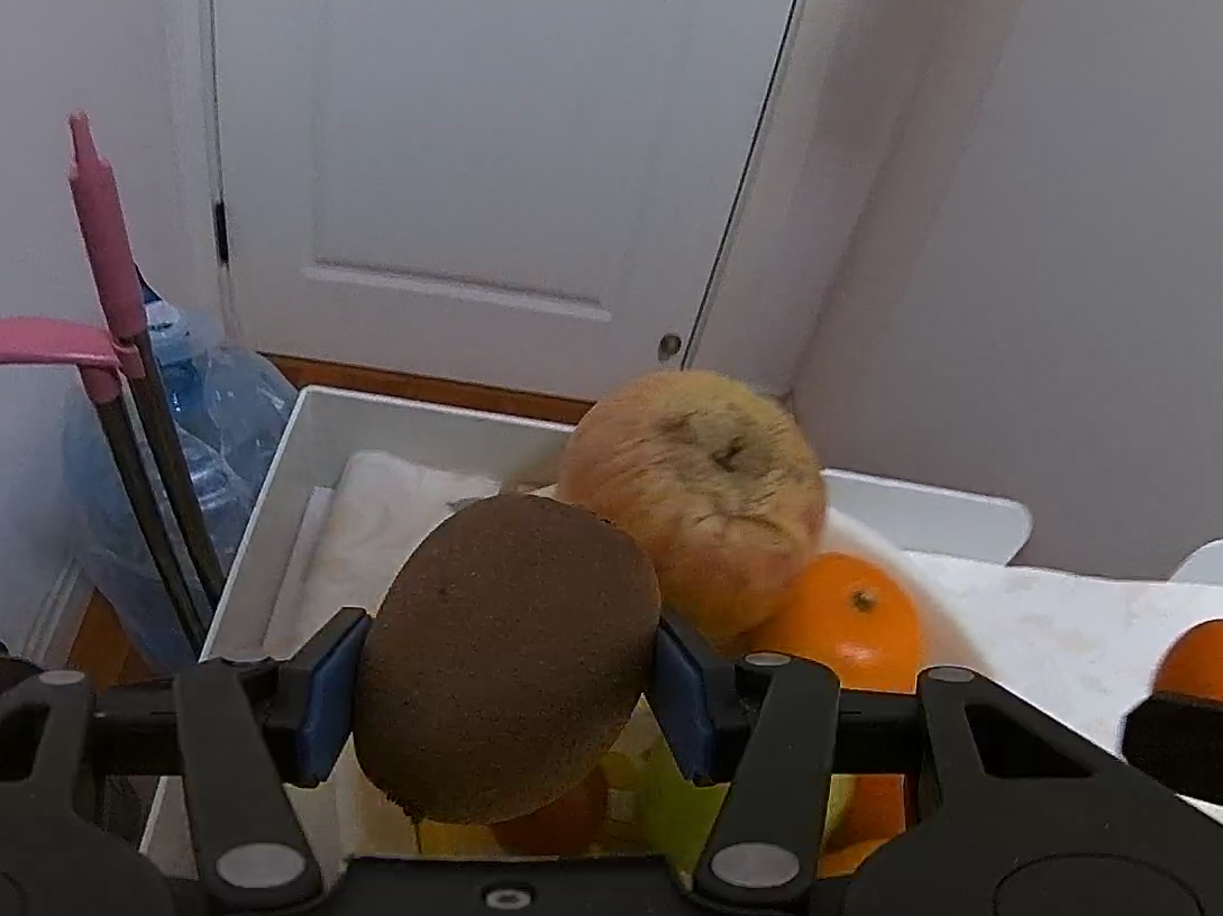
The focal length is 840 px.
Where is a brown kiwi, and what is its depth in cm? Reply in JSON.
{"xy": [504, 668], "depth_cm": 12.4}
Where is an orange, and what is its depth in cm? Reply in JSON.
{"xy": [847, 617], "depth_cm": 21.3}
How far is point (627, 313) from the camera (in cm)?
129.0
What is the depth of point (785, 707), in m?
0.09
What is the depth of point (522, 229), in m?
1.20
